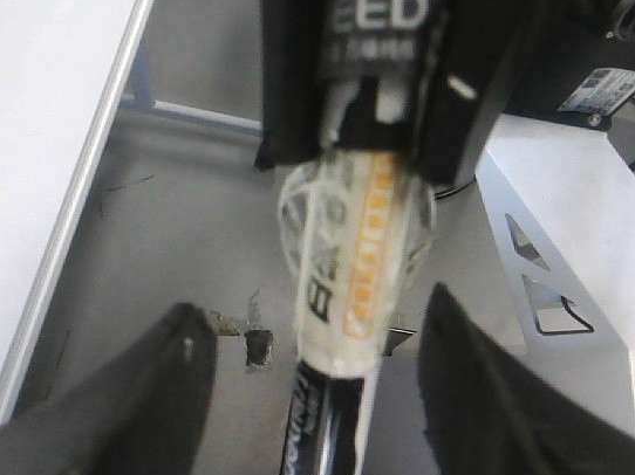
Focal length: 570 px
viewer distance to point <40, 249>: 0.408 m
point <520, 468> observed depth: 0.078 m
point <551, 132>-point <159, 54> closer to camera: point <551, 132>
